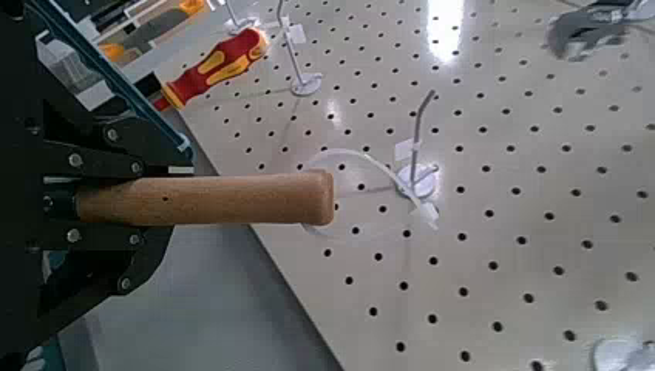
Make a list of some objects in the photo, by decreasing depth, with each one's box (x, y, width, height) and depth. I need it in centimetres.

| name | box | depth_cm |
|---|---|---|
| metal pegboard hook | [218, 0, 40, 36] | 46.3 |
| metal pegboard hook | [277, 0, 46, 96] | 37.1 |
| red yellow screwdriver | [153, 28, 114, 83] | 28.5 |
| metal pegboard hook | [399, 90, 40, 108] | 28.0 |
| white zip tie | [301, 148, 138, 92] | 26.7 |

